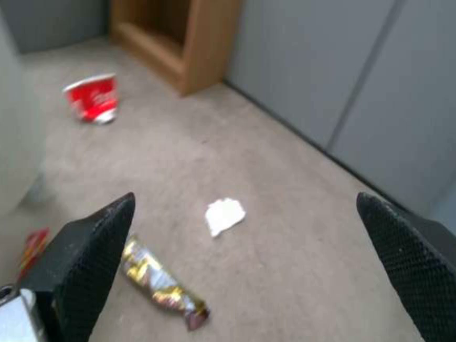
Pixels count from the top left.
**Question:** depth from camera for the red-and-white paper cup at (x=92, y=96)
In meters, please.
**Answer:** 0.720 m

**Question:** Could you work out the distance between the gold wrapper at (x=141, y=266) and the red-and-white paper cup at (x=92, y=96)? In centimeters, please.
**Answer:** 45.9 cm

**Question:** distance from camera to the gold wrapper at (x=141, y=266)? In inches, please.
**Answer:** 18.0 in

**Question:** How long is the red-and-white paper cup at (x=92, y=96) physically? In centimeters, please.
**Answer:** 13.6 cm

